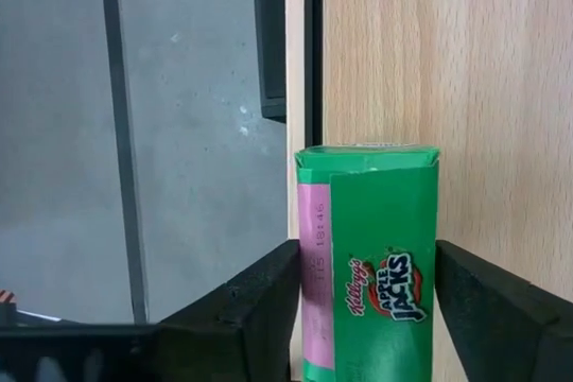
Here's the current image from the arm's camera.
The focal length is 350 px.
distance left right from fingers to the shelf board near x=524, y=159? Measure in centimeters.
Right: 9 centimeters.
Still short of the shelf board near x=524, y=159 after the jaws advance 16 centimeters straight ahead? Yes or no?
No.
